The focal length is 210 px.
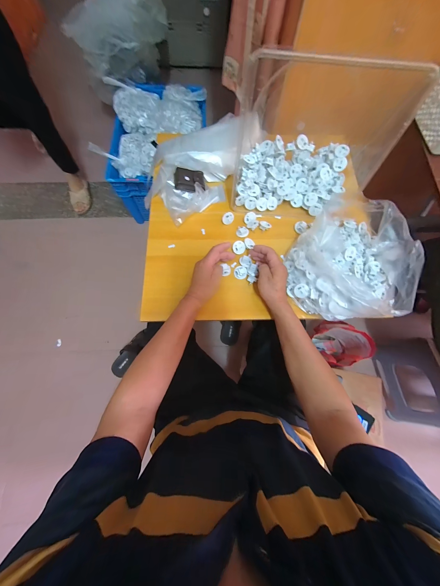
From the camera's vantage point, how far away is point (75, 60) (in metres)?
1.47

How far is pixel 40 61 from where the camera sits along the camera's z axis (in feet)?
4.31

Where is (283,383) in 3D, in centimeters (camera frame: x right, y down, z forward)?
(15.5, 22.0, 51.4)

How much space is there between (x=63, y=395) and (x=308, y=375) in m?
1.11

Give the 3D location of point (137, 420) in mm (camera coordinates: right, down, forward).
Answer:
(-130, 202, 333)

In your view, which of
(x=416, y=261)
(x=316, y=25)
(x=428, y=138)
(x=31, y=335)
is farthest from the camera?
(x=31, y=335)

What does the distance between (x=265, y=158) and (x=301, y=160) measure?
94 millimetres

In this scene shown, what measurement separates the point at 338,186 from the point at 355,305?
1.020ft

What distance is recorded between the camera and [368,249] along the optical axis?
1.657 feet

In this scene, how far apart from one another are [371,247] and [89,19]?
5.138ft

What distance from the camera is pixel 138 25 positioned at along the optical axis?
97.5 cm

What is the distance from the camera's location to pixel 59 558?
7.01 inches

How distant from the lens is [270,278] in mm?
448

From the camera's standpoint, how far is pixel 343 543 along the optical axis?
0.18 m

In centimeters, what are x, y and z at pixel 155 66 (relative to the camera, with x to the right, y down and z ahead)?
(-34.6, -122.0, 113.3)

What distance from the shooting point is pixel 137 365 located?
37.7cm

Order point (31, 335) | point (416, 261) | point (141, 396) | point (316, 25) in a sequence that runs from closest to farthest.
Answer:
point (141, 396) → point (416, 261) → point (316, 25) → point (31, 335)

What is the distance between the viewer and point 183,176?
0.55 metres

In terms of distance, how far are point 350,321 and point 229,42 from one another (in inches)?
46.71

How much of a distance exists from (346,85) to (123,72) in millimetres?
1114

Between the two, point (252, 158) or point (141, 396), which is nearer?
point (141, 396)

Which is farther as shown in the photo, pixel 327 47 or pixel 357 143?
pixel 327 47

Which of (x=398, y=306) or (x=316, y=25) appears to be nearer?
(x=398, y=306)
